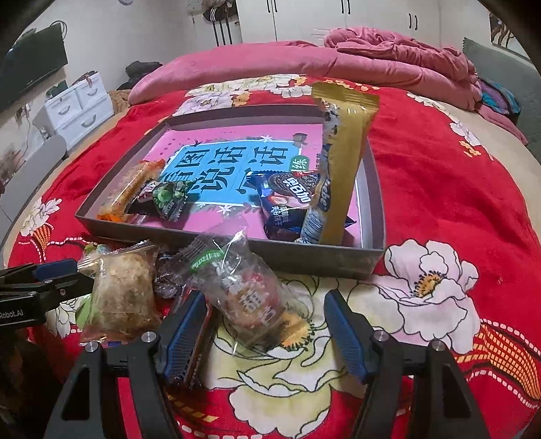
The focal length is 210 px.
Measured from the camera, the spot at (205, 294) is 11 cm away.
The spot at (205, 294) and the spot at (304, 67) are 64 cm apart.
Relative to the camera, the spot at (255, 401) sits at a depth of 8 cm.
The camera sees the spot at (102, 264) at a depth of 10 cm.
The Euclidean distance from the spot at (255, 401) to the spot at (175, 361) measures 6 cm.
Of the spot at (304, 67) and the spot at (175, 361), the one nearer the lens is the spot at (175, 361).
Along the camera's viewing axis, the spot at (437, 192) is 17 cm out.
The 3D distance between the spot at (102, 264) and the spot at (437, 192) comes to 29 cm.
